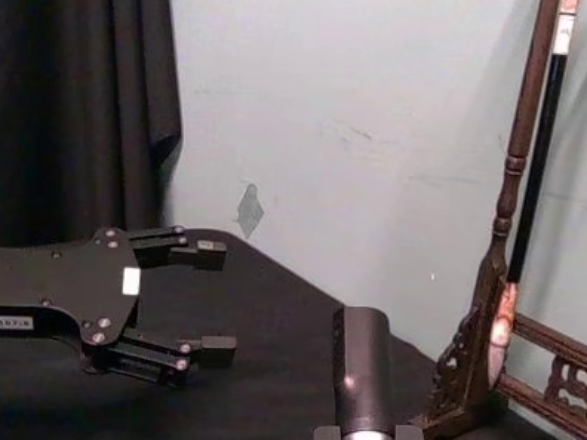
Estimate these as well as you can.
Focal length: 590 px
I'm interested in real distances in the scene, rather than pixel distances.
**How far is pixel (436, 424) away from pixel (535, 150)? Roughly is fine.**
20 cm.

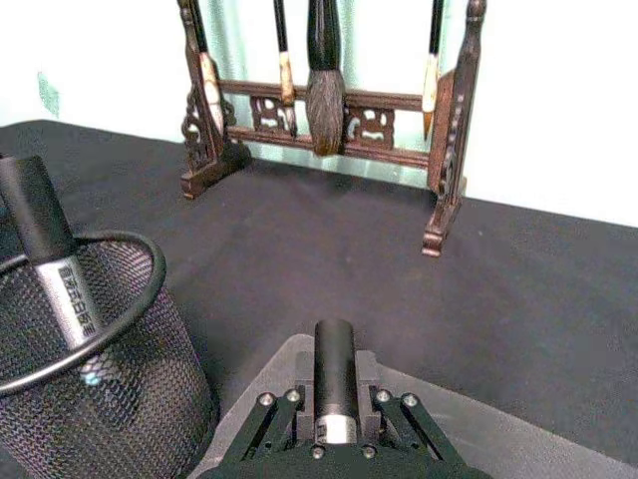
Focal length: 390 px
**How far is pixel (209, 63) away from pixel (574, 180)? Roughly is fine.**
33 cm.

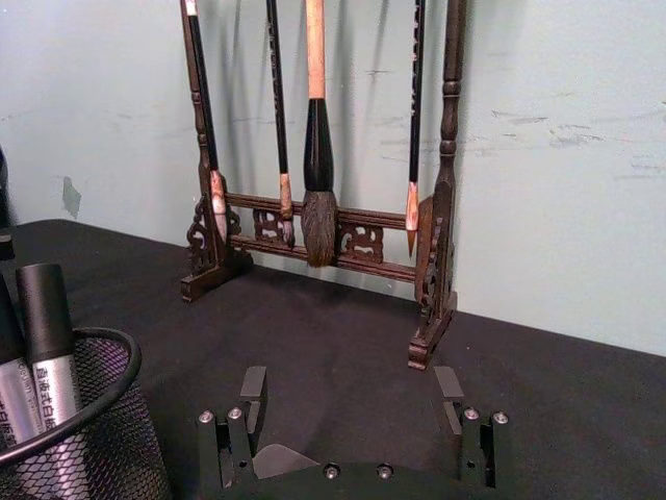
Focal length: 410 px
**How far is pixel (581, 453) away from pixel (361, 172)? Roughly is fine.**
28 cm.

